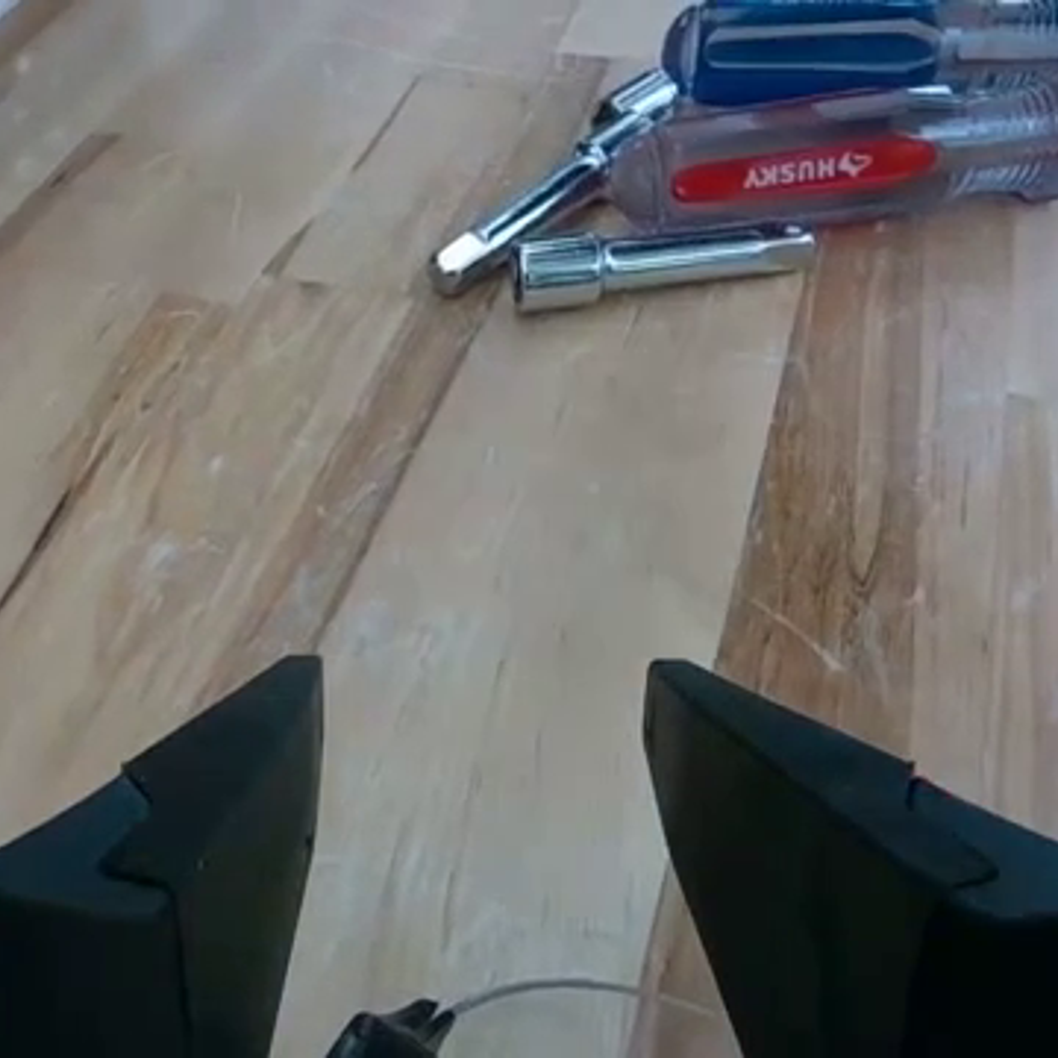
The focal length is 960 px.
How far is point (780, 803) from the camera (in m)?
0.075
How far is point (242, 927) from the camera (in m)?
0.074
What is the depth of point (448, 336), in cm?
22.8
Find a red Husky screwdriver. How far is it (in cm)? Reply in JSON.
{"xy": [836, 160], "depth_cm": 21.5}
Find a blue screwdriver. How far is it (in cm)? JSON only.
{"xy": [756, 54], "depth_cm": 23.7}
